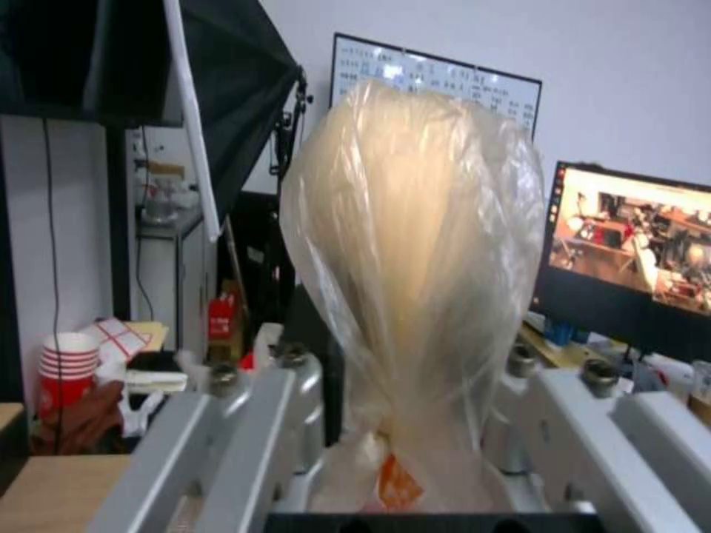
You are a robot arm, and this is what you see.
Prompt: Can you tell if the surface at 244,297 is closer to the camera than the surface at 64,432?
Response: no

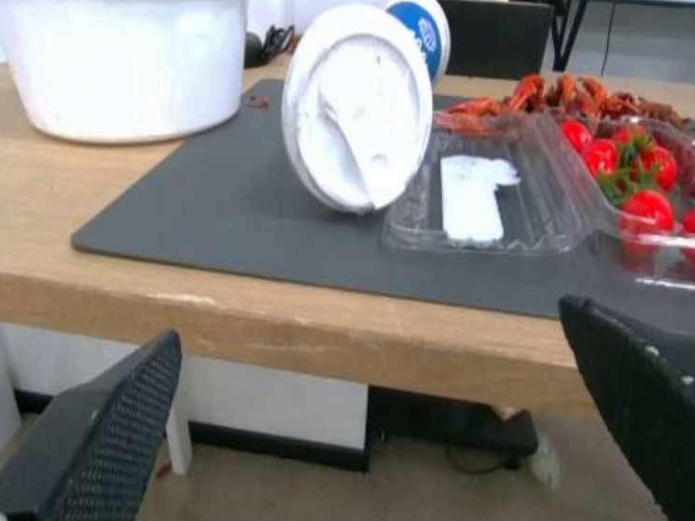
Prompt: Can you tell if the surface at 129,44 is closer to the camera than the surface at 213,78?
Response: yes

